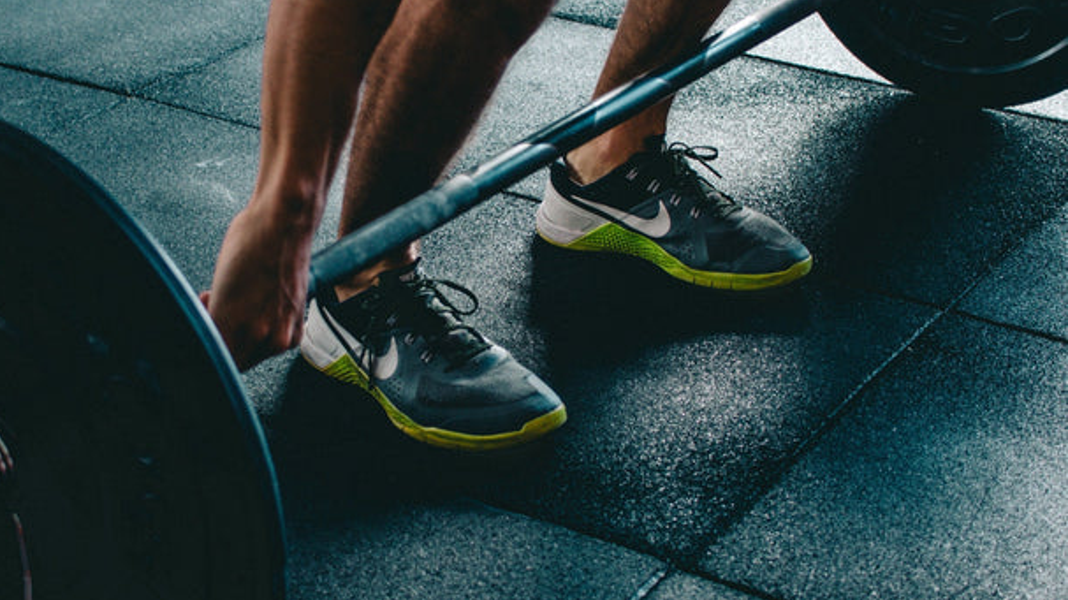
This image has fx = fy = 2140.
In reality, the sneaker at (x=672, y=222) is 0.12 m wide.
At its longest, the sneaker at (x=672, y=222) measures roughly 0.28 m.
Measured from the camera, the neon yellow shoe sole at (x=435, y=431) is 1.93 m away.
